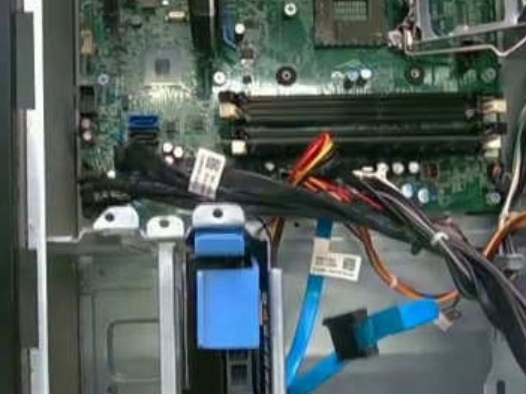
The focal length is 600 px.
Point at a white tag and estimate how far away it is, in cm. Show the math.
Position in the image: (209, 167)
Endpoints: (201, 195), (212, 151)
Apparent span = sqrt((212 - 201)^2 + (195 - 151)^2) = 45 px
True span: about 2.1 cm
Distance = focal length * true span / apparent span = 600 * 2.1 / 45 = 28.0 cm
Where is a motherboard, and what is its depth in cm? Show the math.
Position in the image: (255, 21)
Endpoints: (80, 53), (499, 53)
Apparent span = 499 - 80 = 419 px
True span: about 24.1 cm
Distance = focal length * true span / apparent span = 600 * 24.1 / 419 = 34.5 cm
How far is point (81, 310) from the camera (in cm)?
35.2
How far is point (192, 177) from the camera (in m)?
0.269
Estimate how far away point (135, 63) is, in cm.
34.1
